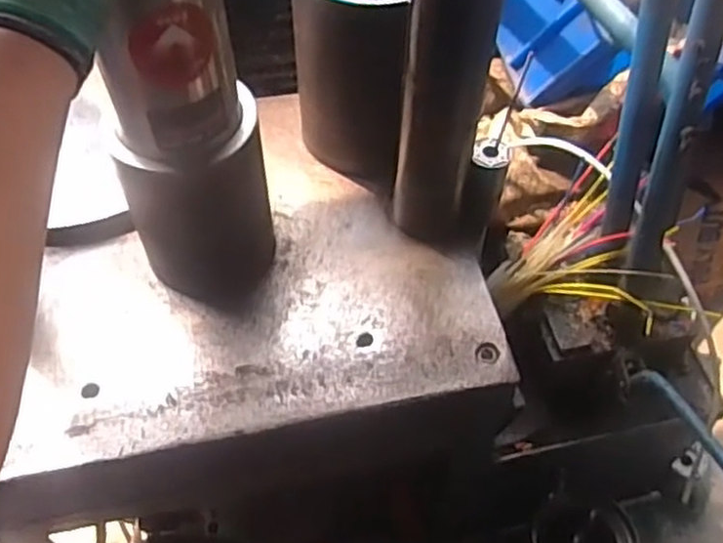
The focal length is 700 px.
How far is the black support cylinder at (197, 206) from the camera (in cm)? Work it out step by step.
Edges: (240, 82), (218, 306)
Physical size ≈ 18.0 cm
Apparent size = √((240 - 218)² + (306 - 82)²) = 225 px
Distance from the camera = focal length · physical size / apparent size = 700 · 18.0 / 225 = 56.0 cm
